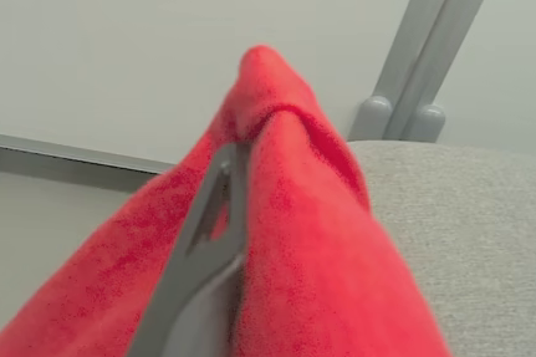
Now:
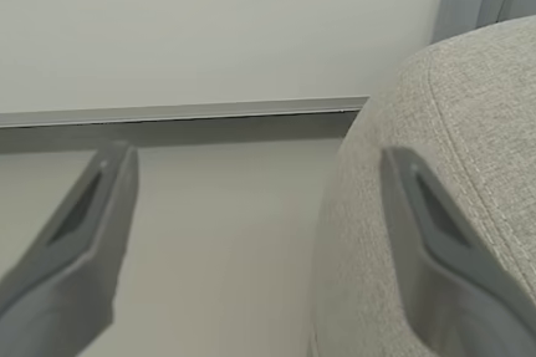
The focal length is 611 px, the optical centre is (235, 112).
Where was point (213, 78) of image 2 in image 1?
[163, 141]
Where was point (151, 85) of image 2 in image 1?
[111, 135]
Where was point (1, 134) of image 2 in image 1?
out of view
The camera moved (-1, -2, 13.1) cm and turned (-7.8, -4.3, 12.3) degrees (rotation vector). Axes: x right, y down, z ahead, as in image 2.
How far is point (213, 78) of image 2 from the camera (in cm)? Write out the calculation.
Same point in image 1: (163, 141)
Lens distortion: small
Without the rotation = (163, 141) rotated by (7.8, 4.3, -12.3) degrees = (208, 68)
Disparity in y = 68 - 78 = -10 px
Pixels from centre = 68 - 112 = -44 px
Depth = (focal length * move down - pixels from centre * move ahead) / disparity = (611 * (-2) - (-44) * 13.1) / (-10) = (-1222 - (-576.4)) / (-10) = -645.6 / (-10) = 64.6 cm
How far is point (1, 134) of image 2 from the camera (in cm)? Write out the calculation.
Same point in image 1: out of view, so can't triangulate
Estimated depth: about 73.7 cm
